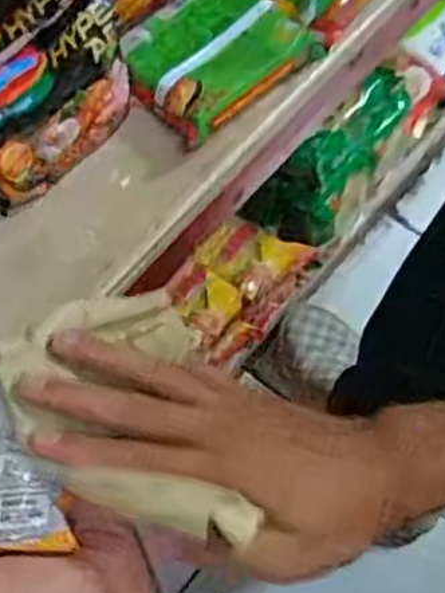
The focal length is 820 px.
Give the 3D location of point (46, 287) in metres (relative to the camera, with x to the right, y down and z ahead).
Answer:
(-0.115, -0.006, 0.523)

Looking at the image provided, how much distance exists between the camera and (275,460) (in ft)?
1.243

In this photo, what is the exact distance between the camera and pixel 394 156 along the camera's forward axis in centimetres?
105.0

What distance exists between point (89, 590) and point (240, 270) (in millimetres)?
580

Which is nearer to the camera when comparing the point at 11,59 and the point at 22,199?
the point at 11,59

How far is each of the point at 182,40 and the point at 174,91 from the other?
5.6 centimetres

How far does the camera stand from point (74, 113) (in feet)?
1.712

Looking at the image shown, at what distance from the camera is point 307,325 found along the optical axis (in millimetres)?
987

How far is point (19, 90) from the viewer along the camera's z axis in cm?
48.3

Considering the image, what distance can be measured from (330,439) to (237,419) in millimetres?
47

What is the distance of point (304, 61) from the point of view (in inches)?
23.49

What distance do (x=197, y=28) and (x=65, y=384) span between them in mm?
323

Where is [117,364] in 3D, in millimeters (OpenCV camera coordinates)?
(-50, 32, 386)

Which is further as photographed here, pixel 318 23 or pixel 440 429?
pixel 318 23

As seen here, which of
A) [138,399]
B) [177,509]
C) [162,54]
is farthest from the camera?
[162,54]

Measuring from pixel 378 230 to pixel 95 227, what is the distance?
67.3 cm

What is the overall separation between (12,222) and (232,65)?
0.187 m

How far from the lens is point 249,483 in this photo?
0.367 meters

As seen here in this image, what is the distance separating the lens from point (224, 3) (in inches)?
23.63

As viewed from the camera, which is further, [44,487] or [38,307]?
[38,307]

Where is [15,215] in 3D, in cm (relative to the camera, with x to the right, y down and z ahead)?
(-14.0, -5.5, 53.9)

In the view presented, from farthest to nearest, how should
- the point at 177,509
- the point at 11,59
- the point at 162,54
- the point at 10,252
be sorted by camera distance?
the point at 162,54 → the point at 10,252 → the point at 11,59 → the point at 177,509

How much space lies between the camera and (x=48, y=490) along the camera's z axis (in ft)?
1.188
